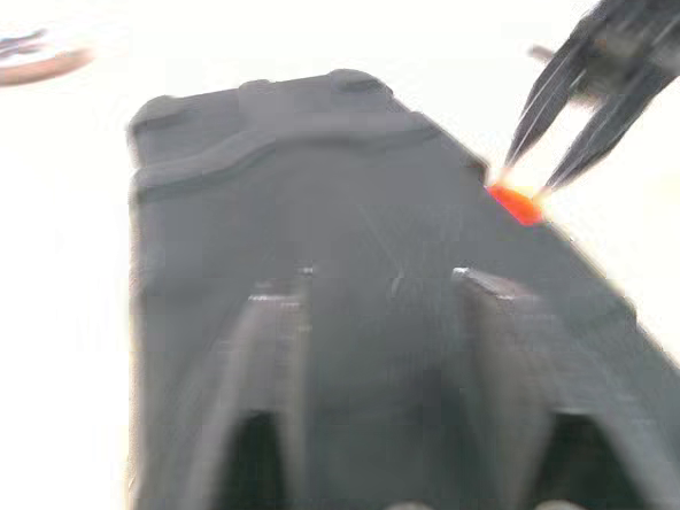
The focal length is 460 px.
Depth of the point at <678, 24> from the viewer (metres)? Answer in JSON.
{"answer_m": 0.19}

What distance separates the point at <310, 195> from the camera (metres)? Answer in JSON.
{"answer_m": 0.21}

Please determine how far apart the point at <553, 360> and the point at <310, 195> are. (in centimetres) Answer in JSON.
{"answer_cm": 16}

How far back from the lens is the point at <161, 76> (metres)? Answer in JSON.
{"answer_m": 0.36}

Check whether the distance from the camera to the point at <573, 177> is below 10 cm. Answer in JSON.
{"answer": false}

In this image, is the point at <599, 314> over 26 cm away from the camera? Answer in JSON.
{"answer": false}

